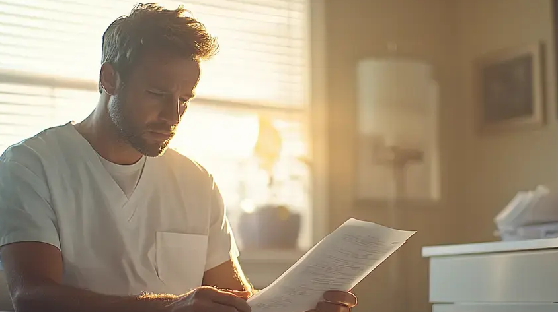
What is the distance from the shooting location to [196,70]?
164cm

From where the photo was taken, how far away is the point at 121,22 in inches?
64.7

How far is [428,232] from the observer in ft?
11.1

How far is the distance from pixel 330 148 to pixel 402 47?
24.0 inches

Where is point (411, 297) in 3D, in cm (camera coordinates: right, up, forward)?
(58, -61, 330)

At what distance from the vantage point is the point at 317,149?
3181mm

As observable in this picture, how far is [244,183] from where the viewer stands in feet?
9.72

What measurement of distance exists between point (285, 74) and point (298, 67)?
3.0 inches

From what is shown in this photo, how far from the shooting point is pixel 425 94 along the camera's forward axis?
3.06m

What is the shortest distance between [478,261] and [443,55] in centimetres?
170

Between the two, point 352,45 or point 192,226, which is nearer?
point 192,226

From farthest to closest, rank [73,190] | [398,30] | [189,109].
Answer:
[398,30]
[189,109]
[73,190]

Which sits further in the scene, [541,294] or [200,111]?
[200,111]

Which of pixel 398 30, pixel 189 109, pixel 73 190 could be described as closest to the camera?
pixel 73 190

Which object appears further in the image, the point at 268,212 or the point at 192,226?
the point at 268,212

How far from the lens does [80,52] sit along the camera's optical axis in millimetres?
2723

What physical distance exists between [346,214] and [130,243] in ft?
5.67

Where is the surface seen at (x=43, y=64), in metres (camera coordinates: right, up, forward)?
(-0.82, 0.32, 2.66)

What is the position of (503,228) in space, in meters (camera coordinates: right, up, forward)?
(0.71, -0.23, 2.39)

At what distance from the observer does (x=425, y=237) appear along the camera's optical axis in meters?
3.38

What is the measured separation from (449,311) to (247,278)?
0.96 meters

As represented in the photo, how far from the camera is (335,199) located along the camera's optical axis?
10.5 ft

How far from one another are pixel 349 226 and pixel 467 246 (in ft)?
3.01
